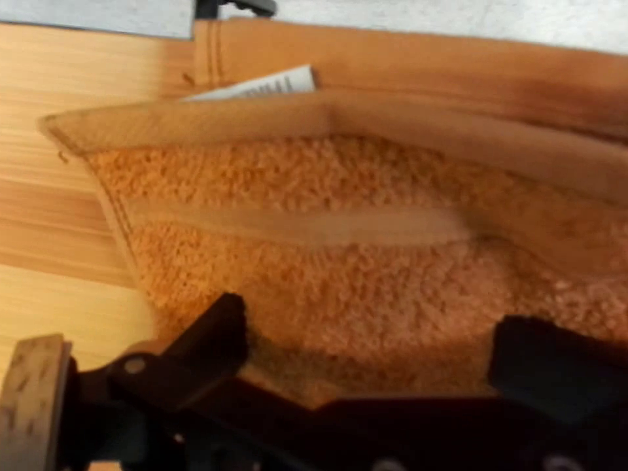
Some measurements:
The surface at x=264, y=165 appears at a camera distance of 13 centimetres.
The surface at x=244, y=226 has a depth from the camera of 14 centimetres.
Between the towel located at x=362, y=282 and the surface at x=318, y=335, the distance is 2 centimetres.
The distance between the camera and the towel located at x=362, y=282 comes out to 14 centimetres.
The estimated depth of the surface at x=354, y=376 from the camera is 15 centimetres.
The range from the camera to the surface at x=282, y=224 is 14 centimetres.
